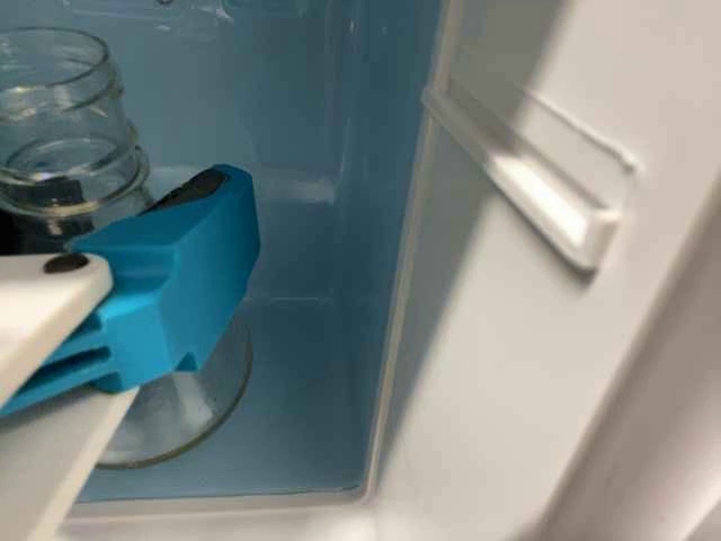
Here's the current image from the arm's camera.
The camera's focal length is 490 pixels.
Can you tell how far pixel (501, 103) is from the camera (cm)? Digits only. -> 8.4
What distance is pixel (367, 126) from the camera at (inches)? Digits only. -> 7.9
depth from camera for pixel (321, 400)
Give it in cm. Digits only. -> 23.6
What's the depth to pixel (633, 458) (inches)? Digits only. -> 2.5
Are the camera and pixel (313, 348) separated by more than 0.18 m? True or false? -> True.
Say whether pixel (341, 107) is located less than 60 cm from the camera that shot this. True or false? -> True.
